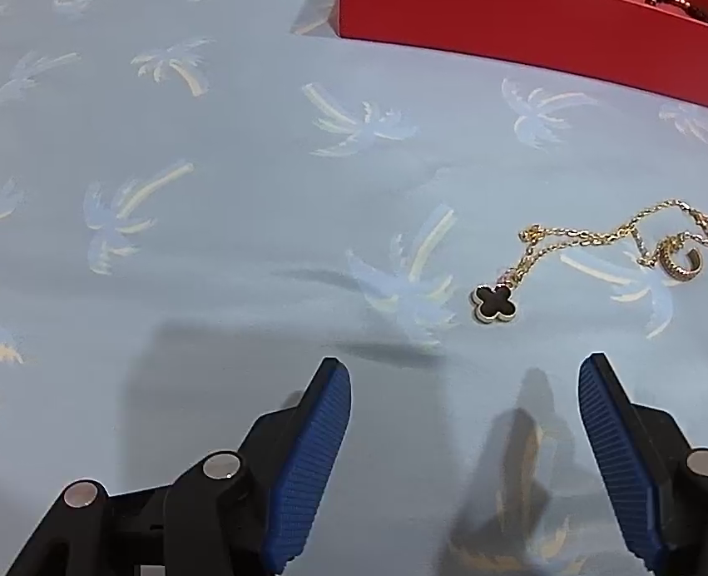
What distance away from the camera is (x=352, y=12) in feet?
0.709

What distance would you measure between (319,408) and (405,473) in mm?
43

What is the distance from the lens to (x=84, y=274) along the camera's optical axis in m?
0.161

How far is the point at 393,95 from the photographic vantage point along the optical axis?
20.8 cm

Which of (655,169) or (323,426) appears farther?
(655,169)

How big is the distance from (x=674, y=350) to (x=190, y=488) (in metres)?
0.150

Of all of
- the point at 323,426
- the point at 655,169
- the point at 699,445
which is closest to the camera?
the point at 323,426

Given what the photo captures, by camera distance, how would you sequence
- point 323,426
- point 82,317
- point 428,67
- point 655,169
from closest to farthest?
point 323,426 < point 82,317 < point 655,169 < point 428,67

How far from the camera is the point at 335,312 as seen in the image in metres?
0.156

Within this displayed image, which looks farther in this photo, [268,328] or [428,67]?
[428,67]

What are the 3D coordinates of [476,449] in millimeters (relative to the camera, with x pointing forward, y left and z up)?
(134, -32, -45)

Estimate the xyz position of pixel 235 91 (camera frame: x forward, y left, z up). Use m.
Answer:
(0.208, 0.054, 0.083)

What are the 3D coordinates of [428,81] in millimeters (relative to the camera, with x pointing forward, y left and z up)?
(214, -31, 92)

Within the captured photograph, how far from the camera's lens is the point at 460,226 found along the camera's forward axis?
0.173 meters

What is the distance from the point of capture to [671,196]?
0.182 meters

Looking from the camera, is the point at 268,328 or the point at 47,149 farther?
the point at 47,149

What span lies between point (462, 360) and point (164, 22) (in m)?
0.233

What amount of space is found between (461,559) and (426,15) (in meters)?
0.218

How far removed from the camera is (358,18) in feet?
0.718

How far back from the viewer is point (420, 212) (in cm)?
17.6

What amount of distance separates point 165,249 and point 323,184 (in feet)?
0.199

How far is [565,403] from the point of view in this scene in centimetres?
14.0

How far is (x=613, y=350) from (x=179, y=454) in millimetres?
135
